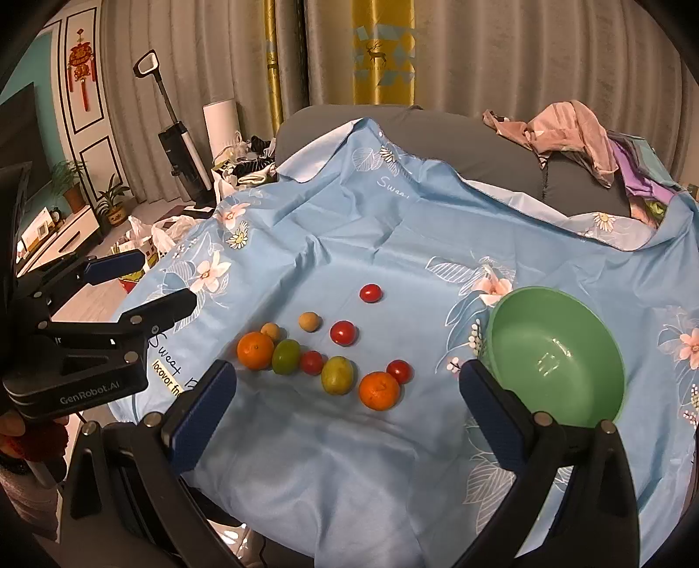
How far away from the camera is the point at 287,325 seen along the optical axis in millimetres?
353

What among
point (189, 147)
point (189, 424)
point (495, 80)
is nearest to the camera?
point (189, 424)

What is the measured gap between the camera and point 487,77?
2.177ft

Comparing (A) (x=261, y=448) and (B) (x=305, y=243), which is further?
(B) (x=305, y=243)

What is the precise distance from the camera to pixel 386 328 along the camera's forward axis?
0.347m

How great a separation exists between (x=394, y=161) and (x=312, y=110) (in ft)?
1.079

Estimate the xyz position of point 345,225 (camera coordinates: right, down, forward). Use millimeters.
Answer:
(-9, -109, 477)

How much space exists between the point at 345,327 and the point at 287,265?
145 millimetres

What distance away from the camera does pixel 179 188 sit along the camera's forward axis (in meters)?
1.598

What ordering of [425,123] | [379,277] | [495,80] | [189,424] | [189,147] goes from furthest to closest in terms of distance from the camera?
1. [189,147]
2. [495,80]
3. [425,123]
4. [379,277]
5. [189,424]

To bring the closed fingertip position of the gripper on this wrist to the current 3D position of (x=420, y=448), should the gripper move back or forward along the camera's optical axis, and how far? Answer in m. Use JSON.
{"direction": "forward", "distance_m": 0.078}

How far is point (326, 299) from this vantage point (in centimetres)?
38.8

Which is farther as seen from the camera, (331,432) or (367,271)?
(367,271)

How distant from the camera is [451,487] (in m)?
0.188

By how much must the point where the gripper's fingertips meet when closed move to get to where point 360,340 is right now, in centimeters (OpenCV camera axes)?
(1.1, 3.2, 20.5)

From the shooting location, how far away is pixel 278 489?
197mm

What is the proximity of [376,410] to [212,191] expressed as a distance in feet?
5.074

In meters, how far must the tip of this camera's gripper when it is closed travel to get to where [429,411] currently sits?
0.170

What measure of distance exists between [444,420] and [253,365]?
0.712ft

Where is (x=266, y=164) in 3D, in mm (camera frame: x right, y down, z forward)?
(-267, -383, 757)

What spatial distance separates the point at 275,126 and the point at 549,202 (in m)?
1.159

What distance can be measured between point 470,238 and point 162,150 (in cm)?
205.1

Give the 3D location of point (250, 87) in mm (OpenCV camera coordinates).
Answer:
(-482, -958, 966)

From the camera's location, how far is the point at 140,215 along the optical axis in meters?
1.629

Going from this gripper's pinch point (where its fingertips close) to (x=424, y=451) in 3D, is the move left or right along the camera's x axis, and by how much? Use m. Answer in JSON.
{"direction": "right", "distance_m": 0.067}

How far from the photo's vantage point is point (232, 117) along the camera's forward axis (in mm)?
979

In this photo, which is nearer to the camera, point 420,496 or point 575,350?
point 420,496
